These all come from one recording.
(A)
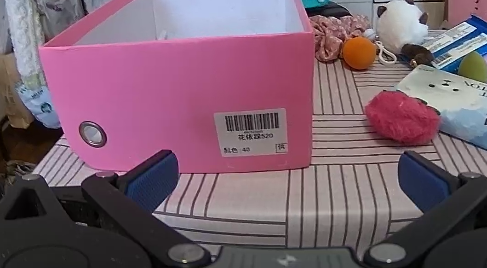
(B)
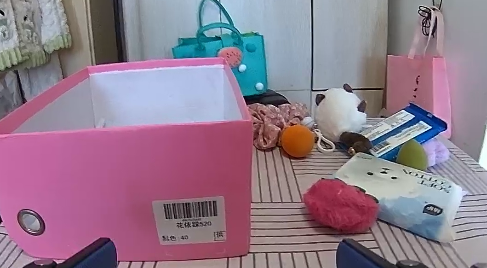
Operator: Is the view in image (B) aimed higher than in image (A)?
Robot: Yes
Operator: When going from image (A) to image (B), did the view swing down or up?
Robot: Up
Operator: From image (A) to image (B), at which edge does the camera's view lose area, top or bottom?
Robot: Bottom
